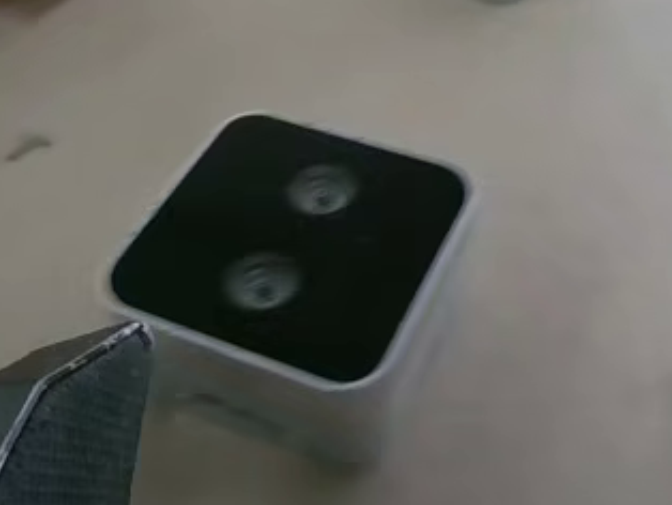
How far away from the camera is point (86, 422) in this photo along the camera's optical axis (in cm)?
8.2

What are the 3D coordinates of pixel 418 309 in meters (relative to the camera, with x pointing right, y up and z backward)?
(0.011, -0.007, -0.108)

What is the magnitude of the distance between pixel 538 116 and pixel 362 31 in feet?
0.142

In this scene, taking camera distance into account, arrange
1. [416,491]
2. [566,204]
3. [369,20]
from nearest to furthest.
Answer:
[416,491]
[566,204]
[369,20]

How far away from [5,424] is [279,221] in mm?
56

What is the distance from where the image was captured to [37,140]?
0.160 meters

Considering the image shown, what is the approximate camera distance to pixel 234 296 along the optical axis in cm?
11.1

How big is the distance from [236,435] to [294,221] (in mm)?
31

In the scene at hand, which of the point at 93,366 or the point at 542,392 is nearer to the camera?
the point at 93,366

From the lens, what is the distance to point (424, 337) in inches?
4.48

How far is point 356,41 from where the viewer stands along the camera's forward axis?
0.176m

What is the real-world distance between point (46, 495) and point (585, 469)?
0.070m

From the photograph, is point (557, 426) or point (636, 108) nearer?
point (557, 426)

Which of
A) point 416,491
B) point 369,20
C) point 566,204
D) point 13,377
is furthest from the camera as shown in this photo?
point 369,20

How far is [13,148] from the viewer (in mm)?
159

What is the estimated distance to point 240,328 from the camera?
107 millimetres

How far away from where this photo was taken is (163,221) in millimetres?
120

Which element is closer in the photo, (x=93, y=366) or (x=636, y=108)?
(x=93, y=366)

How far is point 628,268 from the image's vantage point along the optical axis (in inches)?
5.23

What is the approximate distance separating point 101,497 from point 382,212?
0.179 feet

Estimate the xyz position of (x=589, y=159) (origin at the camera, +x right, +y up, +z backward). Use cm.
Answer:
(4.5, 1.7, -14.9)

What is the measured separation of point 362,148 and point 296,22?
6.4 cm

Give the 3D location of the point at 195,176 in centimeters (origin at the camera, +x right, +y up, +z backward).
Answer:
(-2.0, 1.1, -12.5)
